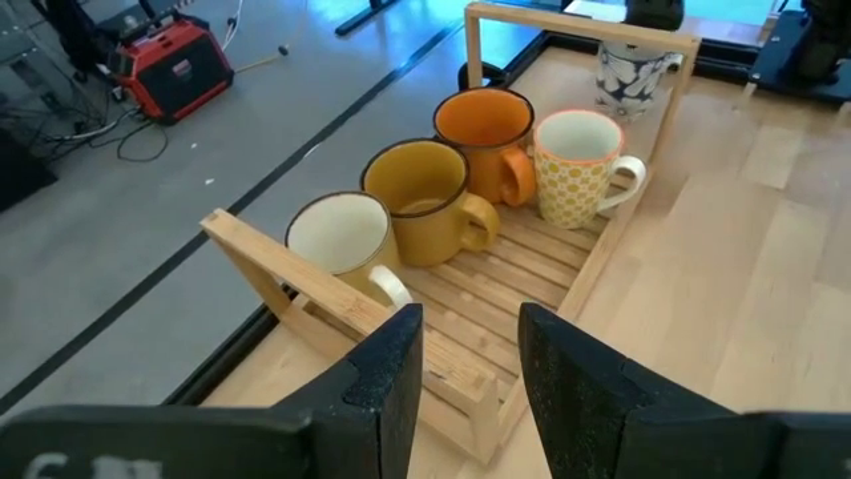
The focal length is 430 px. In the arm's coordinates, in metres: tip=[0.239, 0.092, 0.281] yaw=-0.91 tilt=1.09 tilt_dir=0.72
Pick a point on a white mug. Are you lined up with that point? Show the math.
White mug: pixel (341, 237)
Spot straight below the gripper: below the picture
Error right in the picture ≈ -0.106 m
Error up in the picture ≈ 0.198 m
Picture right, in the arm's axes = (cos(yaw), sin(yaw)) = (cos(-0.91), sin(-0.91)) = (0.614, -0.790)
Picture up, in the arm's axes = (-sin(yaw), cos(yaw)) = (0.790, 0.614)
Move = error right × picture right + error up × picture up = -0.106 × (0.614, -0.790) + 0.198 × (0.790, 0.614) = (0.091, 0.205) m
New position = tip + move = (0.239, 0.092) + (0.091, 0.205) = (0.330, 0.297) m
Distance to move = √(0.091² + 0.205²) = 0.224 m
Lined up (within 0.02 m)? 0.224 ≥ 0.02, so no
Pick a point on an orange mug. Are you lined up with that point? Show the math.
Orange mug: pixel (486, 115)
Spot straight below the gripper: below the picture
Error right in the picture ≈ 0.036 m
Error up in the picture ≈ 0.404 m
Picture right, in the arm's axes = (cos(yaw), sin(yaw)) = (cos(-0.91), sin(-0.91)) = (0.614, -0.790)
Picture up, in the arm's axes = (-sin(yaw), cos(yaw)) = (0.790, 0.614)
Move = error right × picture right + error up × picture up = 0.036 × (0.614, -0.790) + 0.404 × (0.790, 0.614) = (0.341, 0.220) m
New position = tip + move = (0.239, 0.092) + (0.341, 0.220) = (0.580, 0.312) m
Distance to move = √(0.341² + 0.220²) = 0.406 m
Lined up (within 0.02 m)? 0.406 ≥ 0.02, so no
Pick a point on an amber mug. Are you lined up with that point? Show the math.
Amber mug: pixel (415, 177)
Spot straight below the gripper: below the picture
Error right in the picture ≈ -0.049 m
Error up in the picture ≈ 0.322 m
Picture right, in the arm's axes = (cos(yaw), sin(yaw)) = (cos(-0.91), sin(-0.91)) = (0.614, -0.790)
Picture up, in the arm's axes = (-sin(yaw), cos(yaw)) = (0.790, 0.614)
Move = error right × picture right + error up × picture up = -0.049 × (0.614, -0.790) + 0.322 × (0.790, 0.614) = (0.224, 0.236) m
New position = tip + move = (0.239, 0.092) + (0.224, 0.236) = (0.463, 0.328) m
Distance to move = √(0.224² + 0.236²) = 0.325 m
Lined up (within 0.02 m)? 0.325 ≥ 0.02, so no
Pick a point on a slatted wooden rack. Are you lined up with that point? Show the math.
Slatted wooden rack: pixel (541, 265)
Spot straight below the gripper: below the picture
Error right in the picture ≈ 0.082 m
Error up in the picture ≈ 0.238 m
Picture right, in the arm's axes = (cos(yaw), sin(yaw)) = (cos(-0.91), sin(-0.91)) = (0.614, -0.790)
Picture up, in the arm's axes = (-sin(yaw), cos(yaw)) = (0.790, 0.614)
Move = error right × picture right + error up × picture up = 0.082 × (0.614, -0.790) + 0.238 × (0.790, 0.614) = (0.238, 0.081) m
New position = tip + move = (0.239, 0.092) + (0.238, 0.081) = (0.477, 0.173) m
Distance to move = √(0.238² + 0.081²) = 0.251 m
Lined up (within 0.02 m)? 0.251 ≥ 0.02, so no
